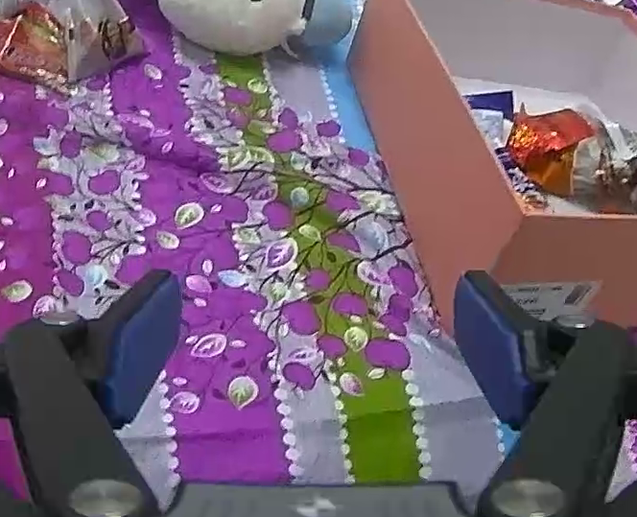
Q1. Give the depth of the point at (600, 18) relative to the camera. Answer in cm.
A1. Around 70.5 cm.

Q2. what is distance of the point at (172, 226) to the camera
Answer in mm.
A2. Around 485 mm.

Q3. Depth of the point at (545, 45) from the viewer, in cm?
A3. Around 71.9 cm.

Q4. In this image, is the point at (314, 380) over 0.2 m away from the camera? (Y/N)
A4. Y.

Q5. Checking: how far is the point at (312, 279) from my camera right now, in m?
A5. Around 0.481 m.

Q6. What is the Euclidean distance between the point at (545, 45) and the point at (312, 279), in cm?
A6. Around 41.8 cm.

